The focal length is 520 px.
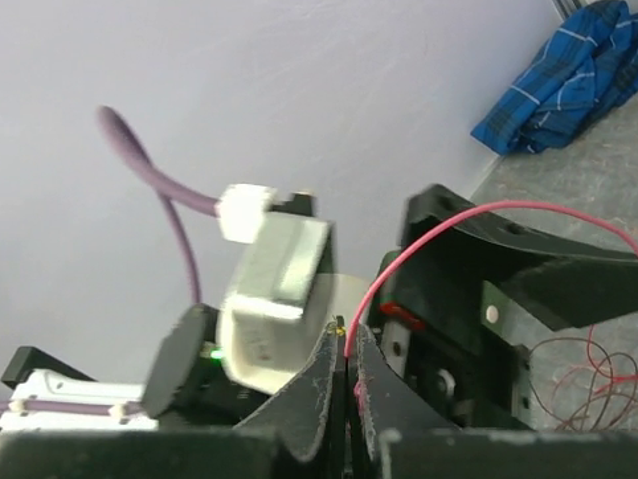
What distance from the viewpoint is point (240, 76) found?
689mm

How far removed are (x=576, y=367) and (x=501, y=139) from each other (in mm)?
360

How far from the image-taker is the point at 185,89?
0.67m

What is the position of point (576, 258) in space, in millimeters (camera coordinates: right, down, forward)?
(106, 8, 205)

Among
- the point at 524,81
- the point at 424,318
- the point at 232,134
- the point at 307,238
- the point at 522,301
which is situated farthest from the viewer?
the point at 524,81

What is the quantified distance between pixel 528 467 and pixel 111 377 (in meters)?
0.85

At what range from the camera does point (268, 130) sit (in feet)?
2.39

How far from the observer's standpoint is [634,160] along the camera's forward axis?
2.062ft

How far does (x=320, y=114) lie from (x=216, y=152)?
0.16 metres

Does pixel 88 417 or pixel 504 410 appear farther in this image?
pixel 88 417

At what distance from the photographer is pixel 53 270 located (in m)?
0.70

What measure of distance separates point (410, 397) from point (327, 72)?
68.9 centimetres

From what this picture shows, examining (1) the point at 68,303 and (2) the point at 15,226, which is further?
(1) the point at 68,303

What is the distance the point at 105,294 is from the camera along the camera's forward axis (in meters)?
0.74

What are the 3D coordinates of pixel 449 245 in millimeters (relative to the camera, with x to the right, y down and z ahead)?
(56, 3, 220)

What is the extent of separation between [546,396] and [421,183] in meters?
0.41

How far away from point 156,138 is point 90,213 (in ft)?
0.43

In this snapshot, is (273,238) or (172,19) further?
(172,19)

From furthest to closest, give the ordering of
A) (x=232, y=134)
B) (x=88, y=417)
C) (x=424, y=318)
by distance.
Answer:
(x=232, y=134) → (x=88, y=417) → (x=424, y=318)

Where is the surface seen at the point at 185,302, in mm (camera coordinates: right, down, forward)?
(-196, 94, 783)

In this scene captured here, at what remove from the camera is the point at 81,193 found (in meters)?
0.68

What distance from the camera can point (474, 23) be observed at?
775mm

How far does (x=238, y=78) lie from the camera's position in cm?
69.0
